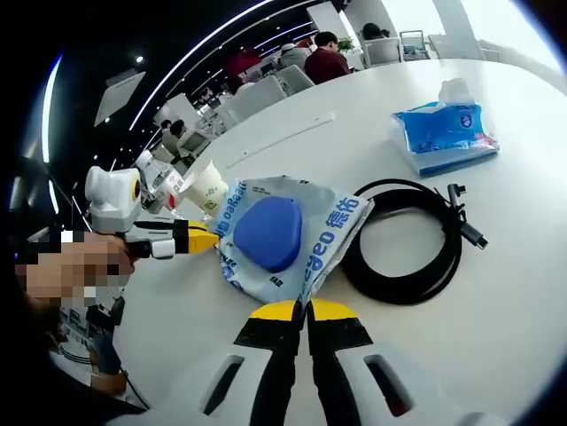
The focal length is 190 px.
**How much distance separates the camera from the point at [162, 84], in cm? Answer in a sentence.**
The estimated depth of the point at [162, 84] from the camera is 302.2 centimeters.

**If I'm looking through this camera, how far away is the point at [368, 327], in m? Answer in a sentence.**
The camera is separated from the point at [368, 327] by 0.115 meters.

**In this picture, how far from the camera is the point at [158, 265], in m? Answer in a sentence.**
Seen from the camera, the point at [158, 265] lies at a depth of 0.344 meters.

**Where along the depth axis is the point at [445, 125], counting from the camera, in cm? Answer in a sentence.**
The point at [445, 125] appears at a camera distance of 15.3 centimeters.

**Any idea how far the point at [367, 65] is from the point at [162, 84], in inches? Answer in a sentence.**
A straight line from the point at [367, 65] to the point at [162, 84] would be 194.6 inches long.

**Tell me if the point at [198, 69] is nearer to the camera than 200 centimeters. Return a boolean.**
False

